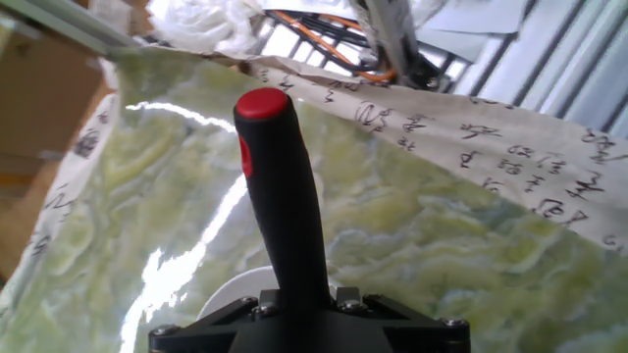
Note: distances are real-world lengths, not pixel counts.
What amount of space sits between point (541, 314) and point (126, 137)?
19.63 inches

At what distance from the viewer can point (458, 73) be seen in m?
0.452

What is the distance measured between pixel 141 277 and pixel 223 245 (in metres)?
0.112

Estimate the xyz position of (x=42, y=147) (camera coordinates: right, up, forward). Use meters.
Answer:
(-0.971, 0.088, 1.577)

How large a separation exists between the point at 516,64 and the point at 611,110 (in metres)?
0.094

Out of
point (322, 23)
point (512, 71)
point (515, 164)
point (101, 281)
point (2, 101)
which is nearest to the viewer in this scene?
point (515, 164)

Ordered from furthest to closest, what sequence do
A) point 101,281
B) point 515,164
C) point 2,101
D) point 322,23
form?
point 2,101 → point 101,281 → point 322,23 → point 515,164

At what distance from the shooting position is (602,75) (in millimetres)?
414

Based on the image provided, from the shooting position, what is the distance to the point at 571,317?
39.3 cm

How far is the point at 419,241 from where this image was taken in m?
0.440

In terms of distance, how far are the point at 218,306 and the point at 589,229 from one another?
0.343 m

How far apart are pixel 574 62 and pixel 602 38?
33mm

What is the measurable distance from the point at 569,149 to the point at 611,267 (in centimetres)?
10.9

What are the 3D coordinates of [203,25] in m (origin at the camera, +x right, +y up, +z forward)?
(-0.128, 0.166, 0.501)

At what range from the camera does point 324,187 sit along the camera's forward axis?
1.562 ft

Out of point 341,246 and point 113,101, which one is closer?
point 341,246

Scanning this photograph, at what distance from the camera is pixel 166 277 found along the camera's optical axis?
51.8 centimetres

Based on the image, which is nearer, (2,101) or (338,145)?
(338,145)

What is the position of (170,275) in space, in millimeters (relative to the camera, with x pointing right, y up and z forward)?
(-171, -119, 517)

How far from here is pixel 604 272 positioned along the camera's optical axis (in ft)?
1.277

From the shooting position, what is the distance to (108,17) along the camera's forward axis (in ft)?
1.686

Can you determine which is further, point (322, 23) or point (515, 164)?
point (322, 23)

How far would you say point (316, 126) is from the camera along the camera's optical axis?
48.5cm
